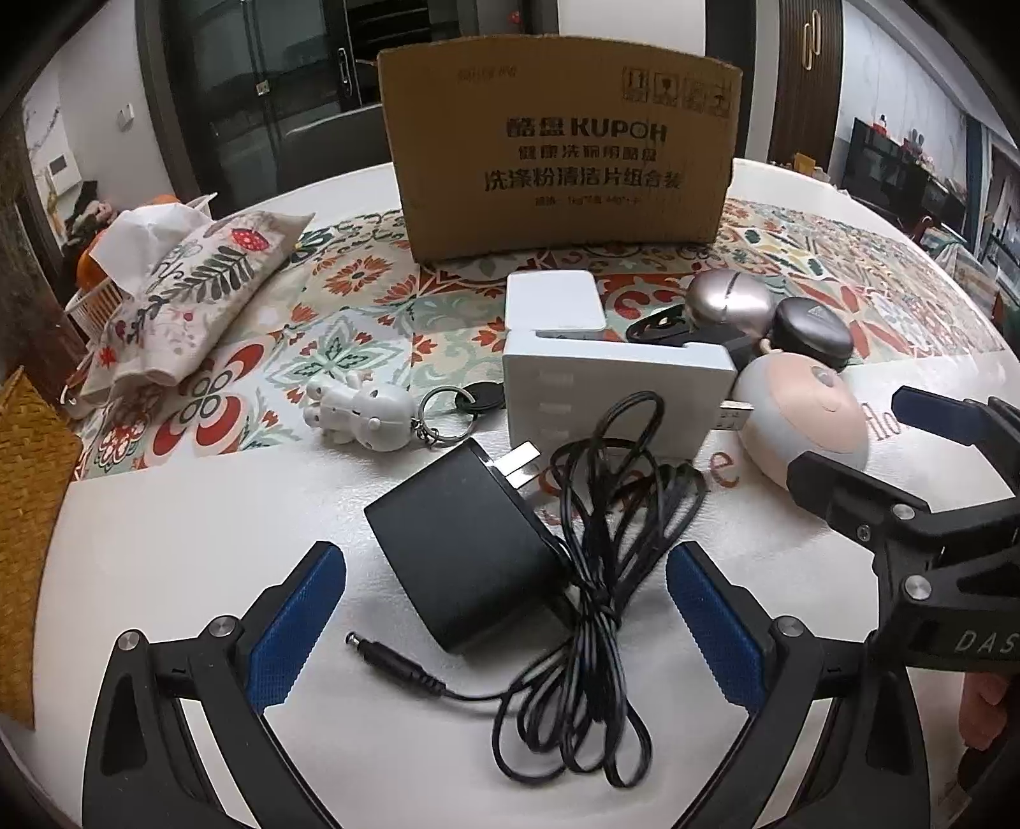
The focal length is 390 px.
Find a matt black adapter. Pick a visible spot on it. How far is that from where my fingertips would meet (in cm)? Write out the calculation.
Where the fingertips would meet: pixel (504, 535), depth ≈ 13.1 cm
Matt black adapter: pixel (469, 551), depth ≈ 9.7 cm
Ahead = object depth − fingertip depth = 9.7 − 13.1 = -3.4 cm
Right of the fingertips ≈ -0.9 cm
Down from the fingertips ≈ -0.5 cm
Straight-line distance = √(ahead² + right² + down²) = √((-3.4)² + (-0.9)² + (-0.5)²) = 3.6 cm
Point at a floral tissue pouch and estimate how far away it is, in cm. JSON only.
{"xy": [228, 251], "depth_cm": 21.6}
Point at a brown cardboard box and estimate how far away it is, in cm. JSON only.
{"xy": [522, 142], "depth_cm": 18.0}
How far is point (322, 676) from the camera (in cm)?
9.9
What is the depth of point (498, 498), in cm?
10.4
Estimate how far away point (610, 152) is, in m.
0.189
